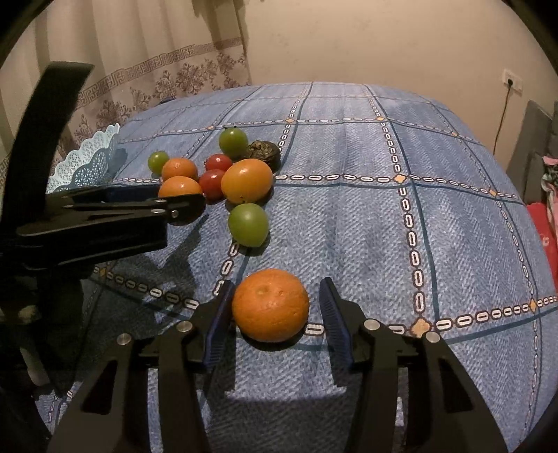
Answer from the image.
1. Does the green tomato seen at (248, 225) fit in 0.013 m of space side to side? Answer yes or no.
no
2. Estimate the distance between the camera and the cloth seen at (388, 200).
0.156 m from the camera.
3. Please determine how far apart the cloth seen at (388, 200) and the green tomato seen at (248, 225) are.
About 0.112 m, straight-line.
